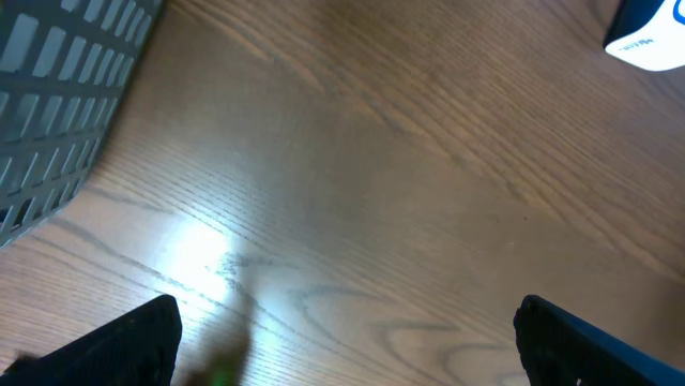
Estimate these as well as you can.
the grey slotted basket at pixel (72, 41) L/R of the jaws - left
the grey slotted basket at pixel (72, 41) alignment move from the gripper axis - left 15 cm; up 6 cm
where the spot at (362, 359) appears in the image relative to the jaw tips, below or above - below
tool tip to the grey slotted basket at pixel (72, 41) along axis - 14 cm
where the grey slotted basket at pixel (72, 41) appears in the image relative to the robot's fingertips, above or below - above
